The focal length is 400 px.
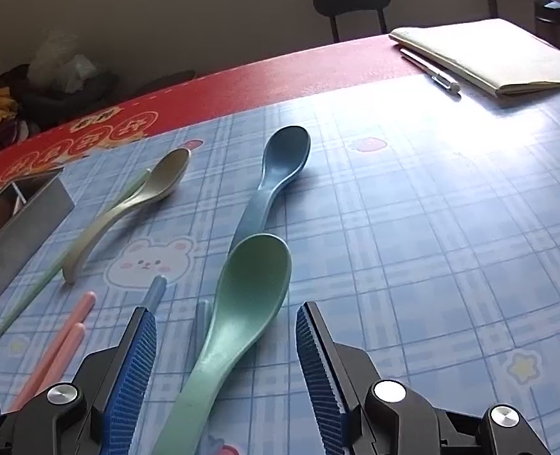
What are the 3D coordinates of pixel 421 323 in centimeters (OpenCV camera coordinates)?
(6.6, 4.3, 17.1)

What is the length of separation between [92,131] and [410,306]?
1.732 feet

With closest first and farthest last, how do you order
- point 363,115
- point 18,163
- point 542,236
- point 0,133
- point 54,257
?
point 542,236 < point 54,257 < point 363,115 < point 18,163 < point 0,133

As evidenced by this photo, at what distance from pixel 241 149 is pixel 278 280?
188 mm

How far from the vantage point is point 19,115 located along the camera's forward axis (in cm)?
95.7

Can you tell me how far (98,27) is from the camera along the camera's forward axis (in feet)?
3.696

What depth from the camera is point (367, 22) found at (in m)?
1.130

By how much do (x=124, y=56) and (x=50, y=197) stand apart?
1.092 meters

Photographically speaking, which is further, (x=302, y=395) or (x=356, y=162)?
(x=356, y=162)

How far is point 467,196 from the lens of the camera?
22.9 cm

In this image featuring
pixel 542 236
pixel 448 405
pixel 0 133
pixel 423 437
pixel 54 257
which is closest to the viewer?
pixel 423 437

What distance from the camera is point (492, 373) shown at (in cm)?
14.0

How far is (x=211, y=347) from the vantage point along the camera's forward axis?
16.9 cm

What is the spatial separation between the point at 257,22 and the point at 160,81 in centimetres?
38.0

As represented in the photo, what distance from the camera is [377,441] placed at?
70mm

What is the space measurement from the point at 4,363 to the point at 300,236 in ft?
0.687

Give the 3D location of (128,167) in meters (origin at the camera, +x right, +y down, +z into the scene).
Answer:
(-0.155, -0.063, 0.385)

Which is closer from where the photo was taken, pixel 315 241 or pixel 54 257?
pixel 315 241

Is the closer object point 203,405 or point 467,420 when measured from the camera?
point 467,420

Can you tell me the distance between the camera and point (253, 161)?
0.325 metres

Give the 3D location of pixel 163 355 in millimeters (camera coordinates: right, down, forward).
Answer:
(-58, 66, 189)

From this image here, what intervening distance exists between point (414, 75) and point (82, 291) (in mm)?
384

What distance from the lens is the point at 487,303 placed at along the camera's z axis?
0.168m
